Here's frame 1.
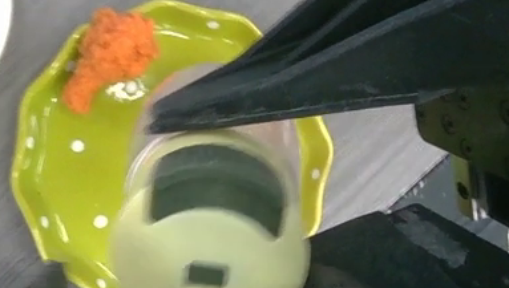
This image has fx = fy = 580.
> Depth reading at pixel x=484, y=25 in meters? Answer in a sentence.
The depth is 0.110 meters.
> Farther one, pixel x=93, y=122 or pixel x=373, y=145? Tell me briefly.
pixel x=373, y=145
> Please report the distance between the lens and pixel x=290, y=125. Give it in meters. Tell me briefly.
Depth: 0.200 meters.
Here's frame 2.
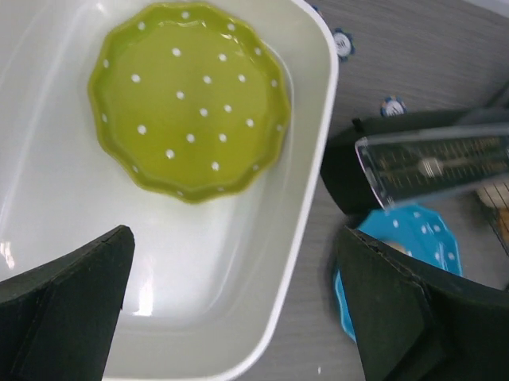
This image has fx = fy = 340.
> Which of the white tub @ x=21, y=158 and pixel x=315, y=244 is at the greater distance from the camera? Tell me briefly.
Looks like pixel x=315, y=244.
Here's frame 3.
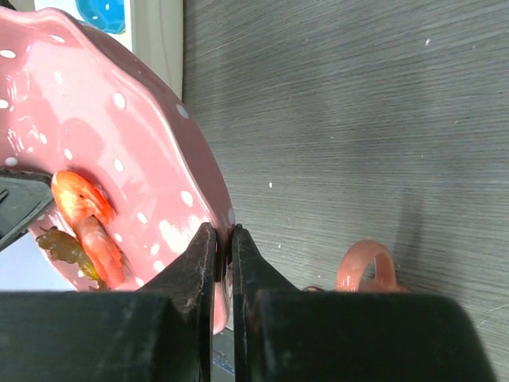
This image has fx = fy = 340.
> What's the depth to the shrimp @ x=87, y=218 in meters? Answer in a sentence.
The depth is 0.189 meters.
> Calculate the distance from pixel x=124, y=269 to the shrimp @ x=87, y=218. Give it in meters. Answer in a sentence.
My estimate is 0.037 meters.
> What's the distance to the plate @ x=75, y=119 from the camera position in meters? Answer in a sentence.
I'd estimate 0.166 meters.
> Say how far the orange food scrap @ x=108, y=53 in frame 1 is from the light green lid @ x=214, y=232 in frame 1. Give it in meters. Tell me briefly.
Looks like 0.209 meters.
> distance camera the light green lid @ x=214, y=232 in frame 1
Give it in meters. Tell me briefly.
Estimated at 0.128 meters.
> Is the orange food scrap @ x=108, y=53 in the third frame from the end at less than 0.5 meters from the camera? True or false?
true
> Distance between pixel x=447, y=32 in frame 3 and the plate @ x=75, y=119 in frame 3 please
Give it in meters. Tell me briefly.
0.223 meters
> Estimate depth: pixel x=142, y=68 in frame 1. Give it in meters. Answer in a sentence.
It's 0.324 meters away.
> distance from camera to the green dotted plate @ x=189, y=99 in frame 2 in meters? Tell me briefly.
About 0.343 meters from the camera.
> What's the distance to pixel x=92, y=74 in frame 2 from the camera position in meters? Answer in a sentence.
That's 0.301 meters.
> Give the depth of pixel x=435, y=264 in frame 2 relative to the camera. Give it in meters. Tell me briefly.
Roughly 0.461 meters.
